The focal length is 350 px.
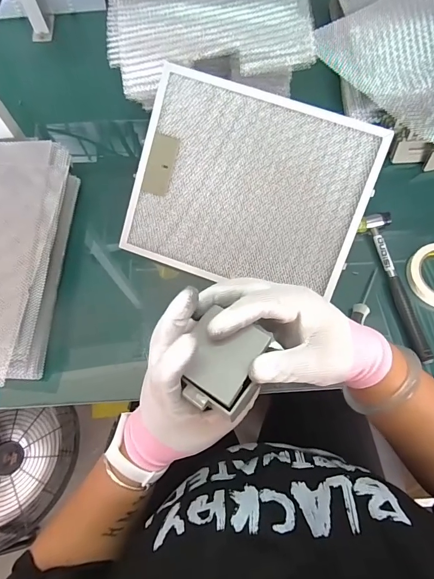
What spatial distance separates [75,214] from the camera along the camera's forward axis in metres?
0.587

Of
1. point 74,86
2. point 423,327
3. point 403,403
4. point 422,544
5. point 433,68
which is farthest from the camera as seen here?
point 423,327

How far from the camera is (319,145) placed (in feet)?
1.643

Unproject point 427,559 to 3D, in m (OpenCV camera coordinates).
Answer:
(0.135, 0.173, 0.225)

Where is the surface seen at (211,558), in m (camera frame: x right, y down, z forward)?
(-0.004, 0.184, 0.241)

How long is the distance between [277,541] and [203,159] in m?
0.468

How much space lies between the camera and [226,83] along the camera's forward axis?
50.7 cm

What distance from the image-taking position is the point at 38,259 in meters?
0.497

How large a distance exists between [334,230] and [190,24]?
1.201ft

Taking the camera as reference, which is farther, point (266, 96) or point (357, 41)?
point (357, 41)

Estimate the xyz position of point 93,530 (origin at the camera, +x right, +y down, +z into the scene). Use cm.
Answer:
(-11.7, 23.0, 33.6)

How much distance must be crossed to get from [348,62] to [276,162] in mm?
266

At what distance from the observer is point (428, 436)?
31.6 centimetres

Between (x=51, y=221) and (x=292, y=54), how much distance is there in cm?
41.6

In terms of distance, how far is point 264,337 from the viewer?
0.877 feet

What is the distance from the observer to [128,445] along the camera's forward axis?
32.2 cm

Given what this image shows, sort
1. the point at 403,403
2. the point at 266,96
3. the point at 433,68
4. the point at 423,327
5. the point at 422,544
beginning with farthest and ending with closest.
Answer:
the point at 423,327, the point at 433,68, the point at 266,96, the point at 403,403, the point at 422,544

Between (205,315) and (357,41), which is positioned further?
(357,41)

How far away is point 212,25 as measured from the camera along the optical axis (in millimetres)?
510

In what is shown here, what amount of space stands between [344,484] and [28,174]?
1.900 feet

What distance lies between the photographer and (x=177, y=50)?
51.2 cm

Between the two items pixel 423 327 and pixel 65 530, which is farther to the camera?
pixel 423 327

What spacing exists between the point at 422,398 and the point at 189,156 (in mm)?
429
